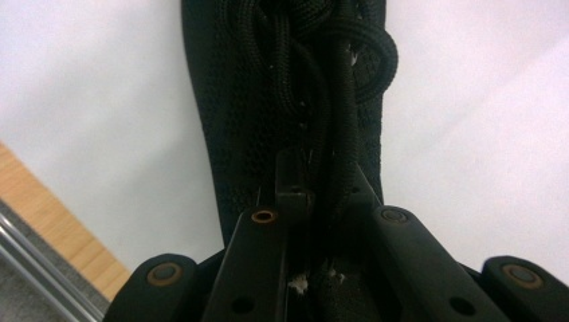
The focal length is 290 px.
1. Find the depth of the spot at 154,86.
16.1 cm
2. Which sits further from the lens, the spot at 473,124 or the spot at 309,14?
the spot at 473,124
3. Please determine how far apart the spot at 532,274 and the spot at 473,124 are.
13.4 cm
